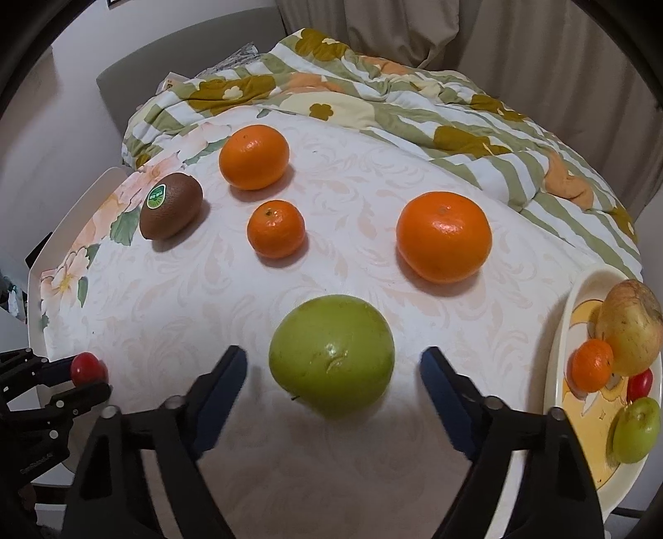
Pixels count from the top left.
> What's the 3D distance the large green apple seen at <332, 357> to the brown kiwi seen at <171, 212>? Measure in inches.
Around 6.4 in
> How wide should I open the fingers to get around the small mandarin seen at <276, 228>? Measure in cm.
Around 3.6 cm
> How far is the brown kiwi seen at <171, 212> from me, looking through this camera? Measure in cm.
Around 15.9 cm
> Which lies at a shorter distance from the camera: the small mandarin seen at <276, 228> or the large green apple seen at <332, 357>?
The large green apple
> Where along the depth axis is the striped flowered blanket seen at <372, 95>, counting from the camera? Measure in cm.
Around 64.0 cm
